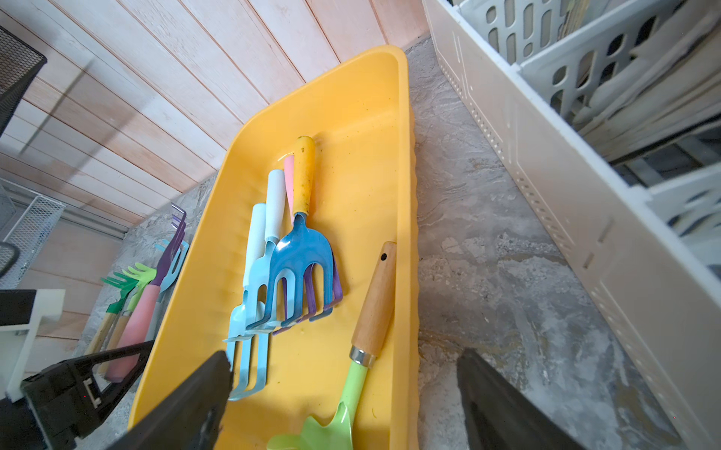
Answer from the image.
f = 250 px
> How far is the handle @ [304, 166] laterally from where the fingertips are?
5.2 cm to the left
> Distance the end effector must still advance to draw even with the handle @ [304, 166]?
23.0 cm
